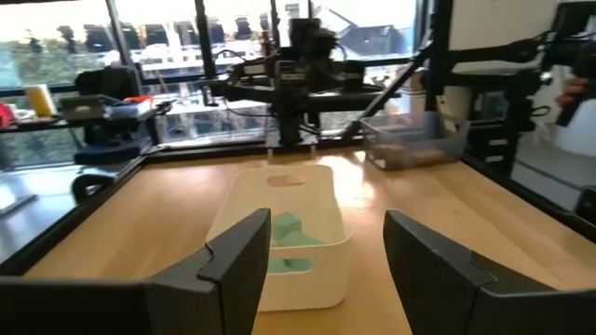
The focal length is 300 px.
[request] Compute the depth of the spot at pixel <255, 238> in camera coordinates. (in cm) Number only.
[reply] 8.1
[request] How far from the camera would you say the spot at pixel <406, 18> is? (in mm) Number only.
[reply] 2975
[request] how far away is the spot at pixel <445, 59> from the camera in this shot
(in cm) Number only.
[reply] 66.6
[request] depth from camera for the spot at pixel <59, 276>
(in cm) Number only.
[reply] 36.7
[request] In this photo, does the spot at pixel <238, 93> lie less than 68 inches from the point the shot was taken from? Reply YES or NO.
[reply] YES.
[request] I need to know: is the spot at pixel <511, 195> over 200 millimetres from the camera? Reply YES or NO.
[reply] YES.
